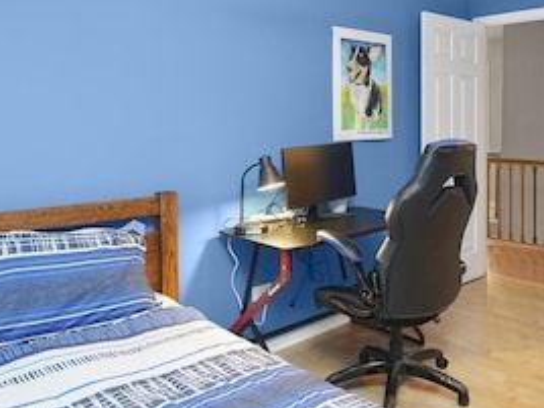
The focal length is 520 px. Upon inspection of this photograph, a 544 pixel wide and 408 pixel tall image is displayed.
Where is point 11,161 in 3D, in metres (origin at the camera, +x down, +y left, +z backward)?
(-0.20, 1.01, -2.39)

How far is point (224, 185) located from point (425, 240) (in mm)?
1217

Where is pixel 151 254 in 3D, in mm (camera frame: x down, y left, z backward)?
(217, 535, -2753)

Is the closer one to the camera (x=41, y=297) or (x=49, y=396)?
(x=49, y=396)

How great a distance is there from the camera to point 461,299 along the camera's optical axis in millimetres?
3814

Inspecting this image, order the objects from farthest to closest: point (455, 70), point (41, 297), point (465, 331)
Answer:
point (455, 70) > point (465, 331) > point (41, 297)

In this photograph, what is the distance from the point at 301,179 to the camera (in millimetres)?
3053

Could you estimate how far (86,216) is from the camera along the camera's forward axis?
252cm

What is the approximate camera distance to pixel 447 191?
2.19 metres

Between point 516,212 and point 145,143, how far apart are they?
3893 mm

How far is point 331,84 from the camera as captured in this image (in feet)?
10.8

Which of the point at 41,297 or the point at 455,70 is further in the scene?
the point at 455,70

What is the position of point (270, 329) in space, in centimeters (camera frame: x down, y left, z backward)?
(71, -4, -326)

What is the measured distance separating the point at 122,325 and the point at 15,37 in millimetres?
1241

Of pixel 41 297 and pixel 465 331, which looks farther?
pixel 465 331

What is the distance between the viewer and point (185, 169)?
112 inches

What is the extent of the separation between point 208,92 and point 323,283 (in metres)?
1.42

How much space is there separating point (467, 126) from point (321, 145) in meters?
1.57

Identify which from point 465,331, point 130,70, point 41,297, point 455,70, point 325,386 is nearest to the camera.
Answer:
point 325,386

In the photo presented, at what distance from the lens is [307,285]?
11.0 feet

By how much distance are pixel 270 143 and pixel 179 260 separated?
812mm

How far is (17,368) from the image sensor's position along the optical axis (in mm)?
1905

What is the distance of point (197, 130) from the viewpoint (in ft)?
9.33
